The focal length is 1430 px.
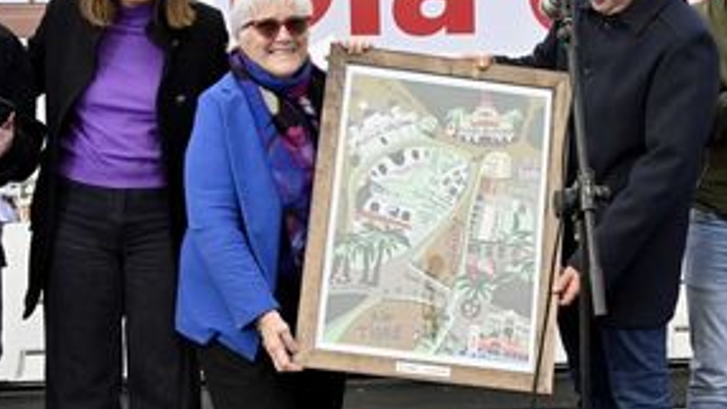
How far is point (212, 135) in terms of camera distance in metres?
2.73

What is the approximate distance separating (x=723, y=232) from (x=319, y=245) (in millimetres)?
1149

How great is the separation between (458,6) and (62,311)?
1726 millimetres

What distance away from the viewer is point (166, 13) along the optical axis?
3.12 metres

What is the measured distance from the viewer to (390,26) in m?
4.38

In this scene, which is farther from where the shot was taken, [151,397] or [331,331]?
[151,397]

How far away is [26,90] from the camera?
316 centimetres

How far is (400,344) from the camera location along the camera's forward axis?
273cm

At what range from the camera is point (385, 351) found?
8.91 feet

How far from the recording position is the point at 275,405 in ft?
9.23

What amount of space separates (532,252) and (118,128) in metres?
0.95

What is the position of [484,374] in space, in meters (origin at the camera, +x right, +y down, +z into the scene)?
(0.23, 0.32, 2.75)

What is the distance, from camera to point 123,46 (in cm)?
312

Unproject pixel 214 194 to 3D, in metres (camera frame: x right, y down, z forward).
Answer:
(-0.28, -0.02, 2.73)

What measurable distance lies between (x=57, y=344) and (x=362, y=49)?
1016mm

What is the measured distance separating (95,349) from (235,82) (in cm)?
79

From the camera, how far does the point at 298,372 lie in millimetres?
2839

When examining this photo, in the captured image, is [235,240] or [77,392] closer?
[235,240]

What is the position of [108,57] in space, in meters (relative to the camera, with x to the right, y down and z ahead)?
(-0.55, -0.32, 3.11)

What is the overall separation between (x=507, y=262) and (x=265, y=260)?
47 cm
